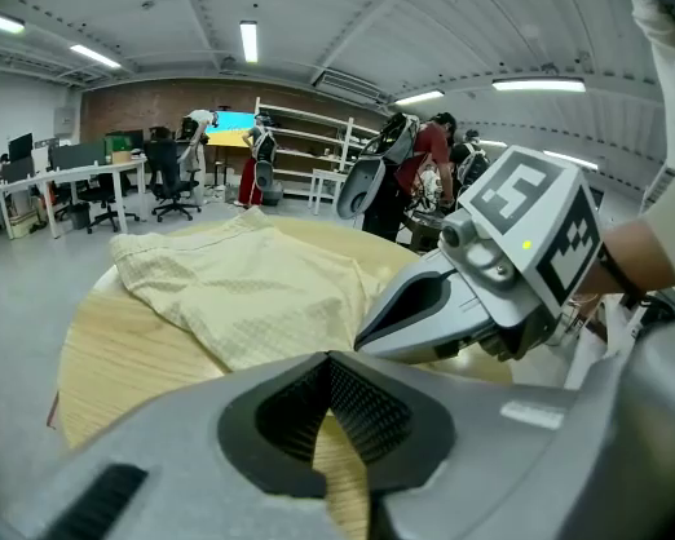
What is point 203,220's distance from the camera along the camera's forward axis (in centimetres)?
214.7

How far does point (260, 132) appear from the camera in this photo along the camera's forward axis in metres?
2.295

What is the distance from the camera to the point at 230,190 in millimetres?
3039

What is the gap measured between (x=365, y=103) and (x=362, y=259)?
5261 mm

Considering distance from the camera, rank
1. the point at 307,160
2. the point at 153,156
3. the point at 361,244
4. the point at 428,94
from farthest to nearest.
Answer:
the point at 307,160, the point at 428,94, the point at 153,156, the point at 361,244

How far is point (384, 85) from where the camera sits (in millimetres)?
3078

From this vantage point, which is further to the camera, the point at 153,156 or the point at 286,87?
the point at 286,87

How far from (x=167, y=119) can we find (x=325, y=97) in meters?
3.593

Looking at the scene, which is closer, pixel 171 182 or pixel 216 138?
pixel 171 182

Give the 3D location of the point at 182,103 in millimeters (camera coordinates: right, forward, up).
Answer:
(-3222, 2565, 3497)

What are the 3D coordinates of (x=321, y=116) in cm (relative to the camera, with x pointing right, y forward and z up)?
(-28.7, 331.5, 312.2)

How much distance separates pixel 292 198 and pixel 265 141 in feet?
5.794

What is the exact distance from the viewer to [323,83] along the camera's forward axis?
299.6 cm

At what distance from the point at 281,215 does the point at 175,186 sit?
1551 millimetres

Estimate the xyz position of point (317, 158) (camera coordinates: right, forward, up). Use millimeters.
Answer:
(-396, 3705, 2344)

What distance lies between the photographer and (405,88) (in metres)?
3.000

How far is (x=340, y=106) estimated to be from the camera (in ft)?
12.322

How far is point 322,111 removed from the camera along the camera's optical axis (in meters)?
3.694

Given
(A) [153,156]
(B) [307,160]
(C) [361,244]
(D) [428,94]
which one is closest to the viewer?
(C) [361,244]

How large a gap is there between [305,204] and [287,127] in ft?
6.091

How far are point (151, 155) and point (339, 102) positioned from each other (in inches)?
162.90

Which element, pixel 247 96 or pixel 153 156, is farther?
pixel 247 96

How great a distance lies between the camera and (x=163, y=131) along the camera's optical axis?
4.303 feet
